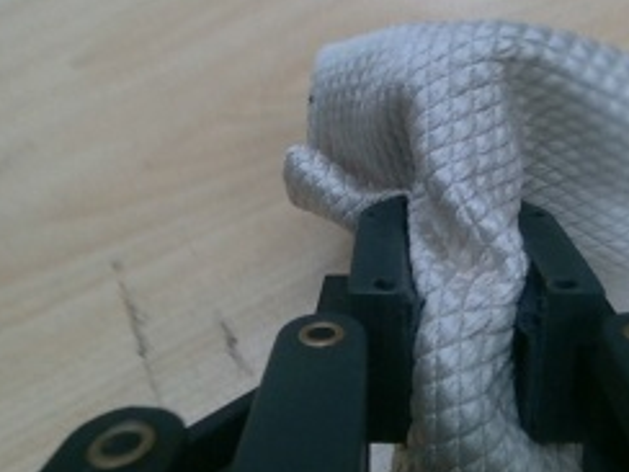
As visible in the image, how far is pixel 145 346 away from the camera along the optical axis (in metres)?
0.150

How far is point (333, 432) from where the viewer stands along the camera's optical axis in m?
0.056

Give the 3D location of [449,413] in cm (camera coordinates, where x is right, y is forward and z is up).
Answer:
(1.9, 7.6, -2.4)

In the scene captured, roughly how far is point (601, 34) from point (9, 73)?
19.6cm

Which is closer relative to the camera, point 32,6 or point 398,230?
point 398,230

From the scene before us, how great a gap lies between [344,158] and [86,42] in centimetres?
13.2

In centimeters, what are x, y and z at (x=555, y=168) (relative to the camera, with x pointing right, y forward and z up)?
(4.1, 9.1, 1.1)

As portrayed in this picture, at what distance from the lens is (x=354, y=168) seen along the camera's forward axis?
0.375 feet

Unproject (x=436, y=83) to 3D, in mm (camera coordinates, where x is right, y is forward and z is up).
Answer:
(20, 87, 24)

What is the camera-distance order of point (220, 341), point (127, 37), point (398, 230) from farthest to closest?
1. point (127, 37)
2. point (220, 341)
3. point (398, 230)

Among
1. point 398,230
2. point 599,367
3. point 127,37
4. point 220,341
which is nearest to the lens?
point 599,367

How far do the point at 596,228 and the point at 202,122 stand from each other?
0.403 feet

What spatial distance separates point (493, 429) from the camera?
3.02 inches

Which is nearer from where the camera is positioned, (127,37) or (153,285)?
(153,285)

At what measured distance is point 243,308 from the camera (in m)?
0.148

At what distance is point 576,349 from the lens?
0.073 meters

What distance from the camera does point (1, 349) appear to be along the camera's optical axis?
0.525 feet

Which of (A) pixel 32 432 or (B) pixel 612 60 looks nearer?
(B) pixel 612 60

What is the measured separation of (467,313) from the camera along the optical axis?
78 millimetres

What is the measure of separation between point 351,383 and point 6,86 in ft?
0.620

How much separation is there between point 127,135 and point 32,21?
0.073 m

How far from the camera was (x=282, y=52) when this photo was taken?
18.1cm

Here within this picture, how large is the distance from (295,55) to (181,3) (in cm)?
5.2
